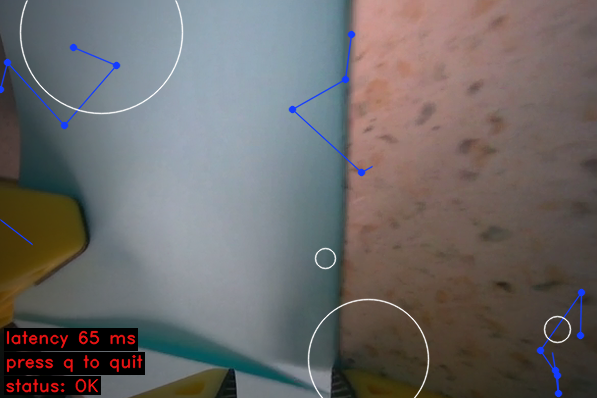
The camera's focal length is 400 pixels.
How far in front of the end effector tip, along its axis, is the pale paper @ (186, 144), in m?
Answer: Around 0.033m
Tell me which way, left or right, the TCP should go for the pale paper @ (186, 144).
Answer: Left
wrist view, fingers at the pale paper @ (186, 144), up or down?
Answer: Up
